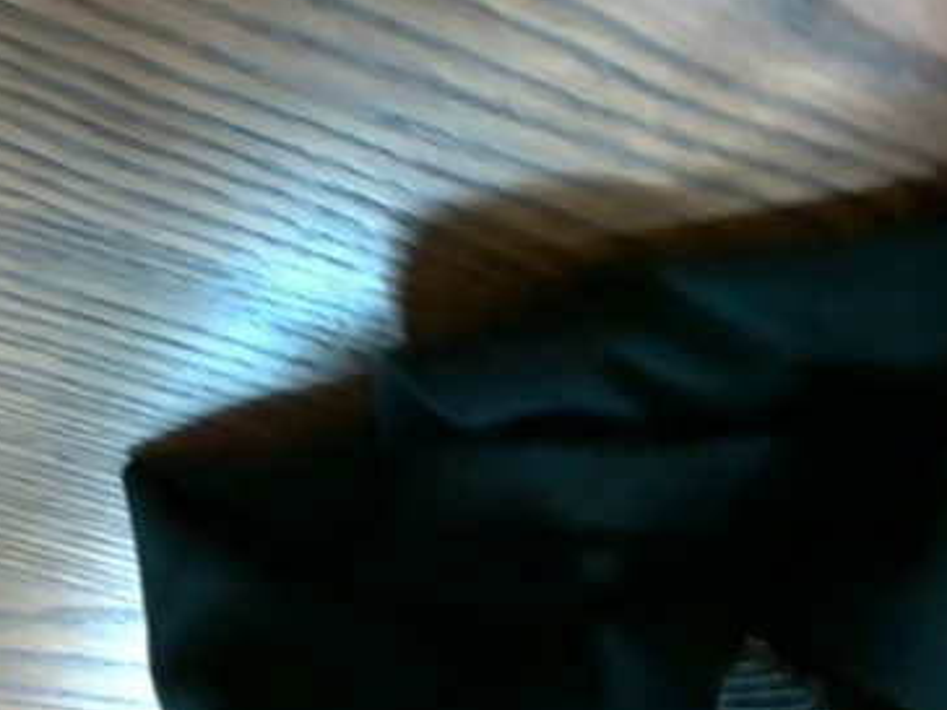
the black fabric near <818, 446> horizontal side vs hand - Right.
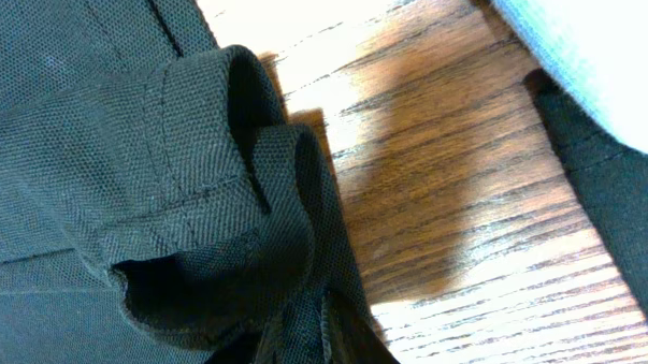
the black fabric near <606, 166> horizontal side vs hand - Right.
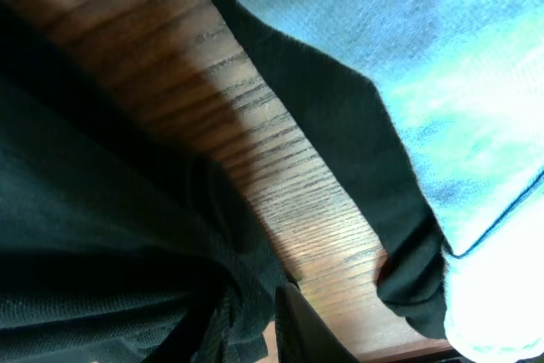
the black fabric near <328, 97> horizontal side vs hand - Right.
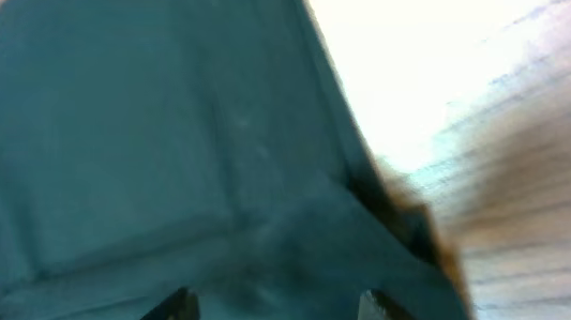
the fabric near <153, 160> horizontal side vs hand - Left.
